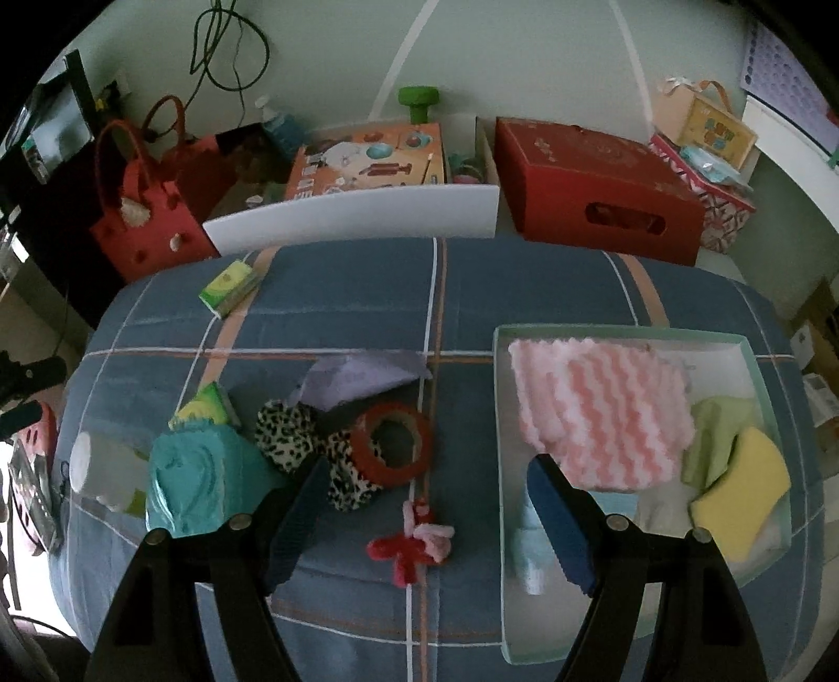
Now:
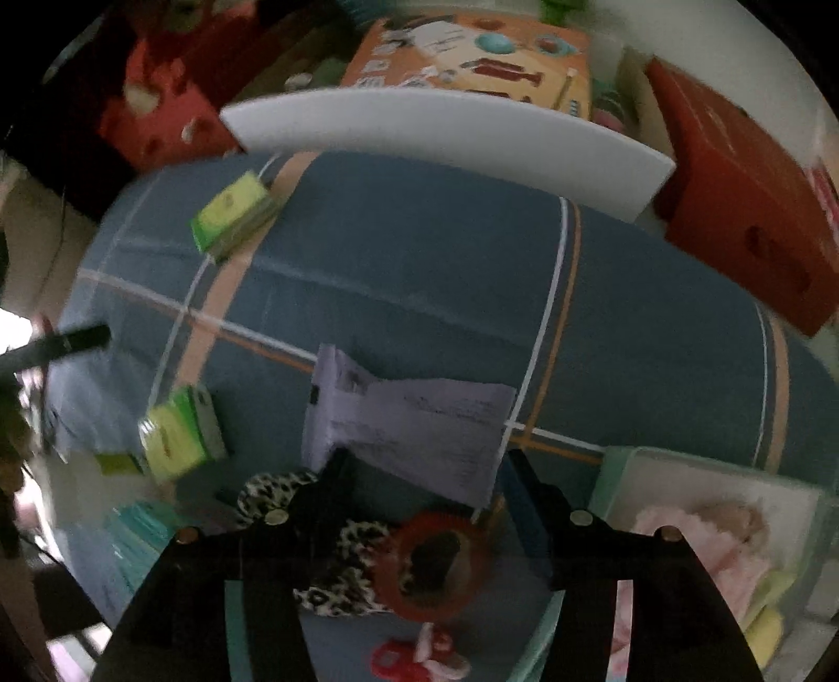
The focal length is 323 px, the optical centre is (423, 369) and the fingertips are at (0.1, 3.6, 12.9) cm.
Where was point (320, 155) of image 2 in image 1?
[281, 247]
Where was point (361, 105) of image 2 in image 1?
[301, 211]
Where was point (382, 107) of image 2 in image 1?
[314, 210]
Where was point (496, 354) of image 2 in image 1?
[406, 320]
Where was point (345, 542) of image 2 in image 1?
[332, 444]
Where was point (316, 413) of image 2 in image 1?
[304, 379]
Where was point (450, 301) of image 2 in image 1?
[374, 301]
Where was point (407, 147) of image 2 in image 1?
[335, 232]
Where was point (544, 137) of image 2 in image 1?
[414, 203]
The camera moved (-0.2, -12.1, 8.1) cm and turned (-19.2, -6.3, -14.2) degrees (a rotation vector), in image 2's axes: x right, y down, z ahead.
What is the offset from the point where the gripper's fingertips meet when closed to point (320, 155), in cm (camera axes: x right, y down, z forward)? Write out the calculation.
In image 1: (281, 247)
Lens distortion: too large to triangulate
Depth ≈ 20.8 cm
Right of the camera ≈ -8.3 cm
Down from the camera ≈ -17.3 cm
From the fingertips = (right, down, depth) − fingertips = (-8.3, -17.3, 20.8) − (0.1, 3.6, 12.9) = (-8.4, -20.9, 7.9) cm
Would closing now pinch that exact spot? no
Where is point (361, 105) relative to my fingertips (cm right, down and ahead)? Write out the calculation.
In image 1: (301, 211)
Lens distortion: too large to triangulate
Depth ≈ 18.6 cm
Right of the camera ≈ -4.9 cm
Down from the camera ≈ -20.6 cm
From the fingertips = (right, down, depth) − fingertips = (-4.9, -20.6, 18.6) − (0.1, 3.6, 12.9) = (-5.0, -24.2, 5.7) cm
Would closing now pinch that exact spot? no
